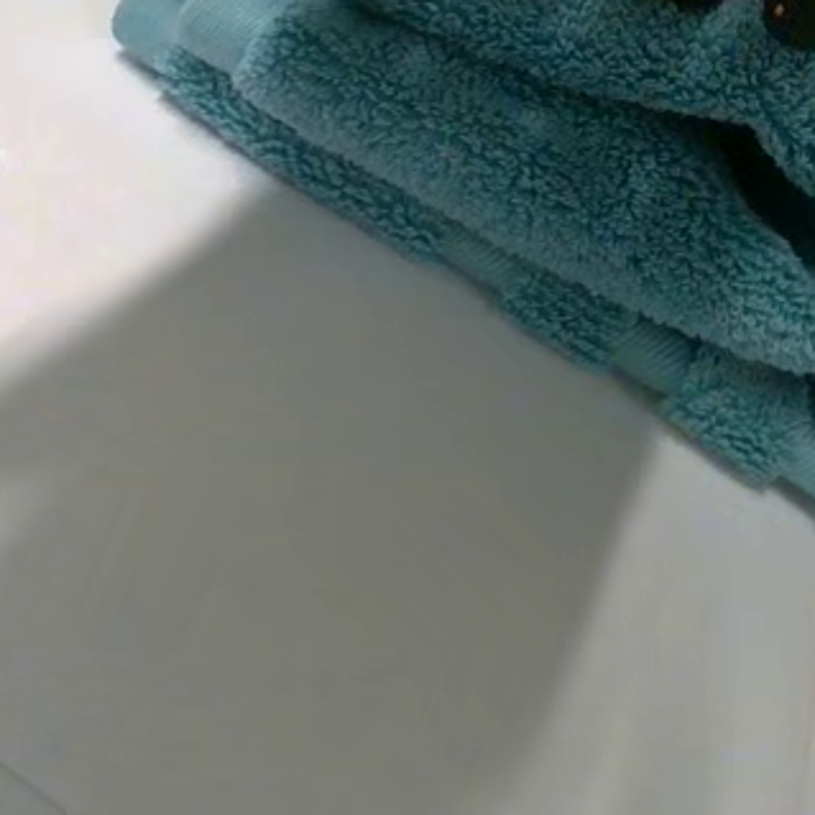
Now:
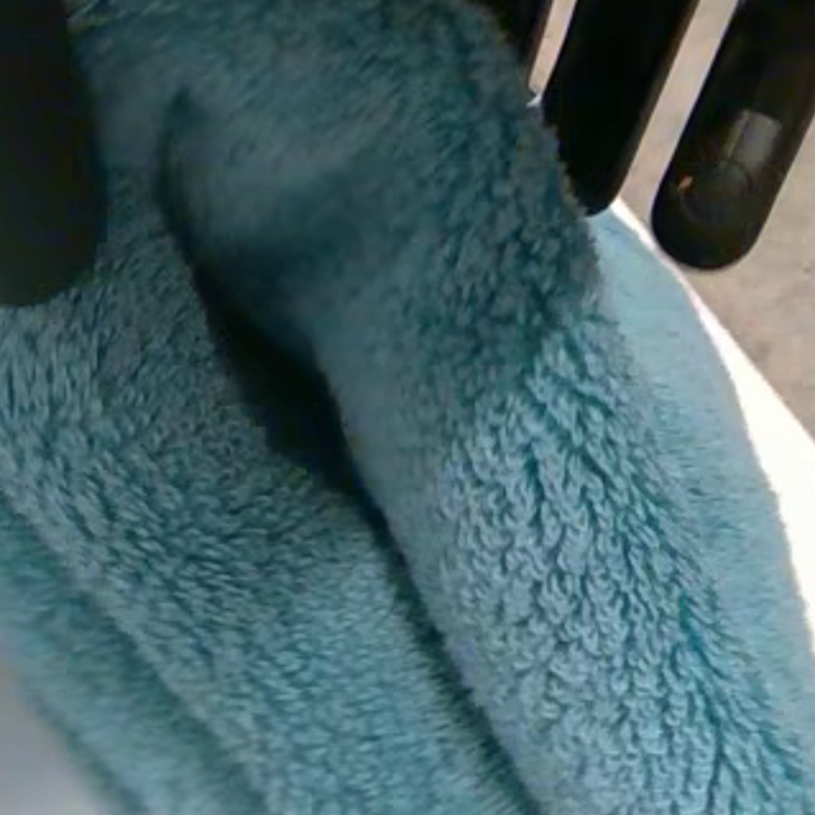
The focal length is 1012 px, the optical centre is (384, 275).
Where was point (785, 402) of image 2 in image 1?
out of view
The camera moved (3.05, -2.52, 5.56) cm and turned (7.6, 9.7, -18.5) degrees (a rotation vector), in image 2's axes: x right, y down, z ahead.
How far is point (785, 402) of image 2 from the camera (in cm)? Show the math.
Same point in image 1: out of view, so can't triangulate
Estimated depth: about 51.7 cm
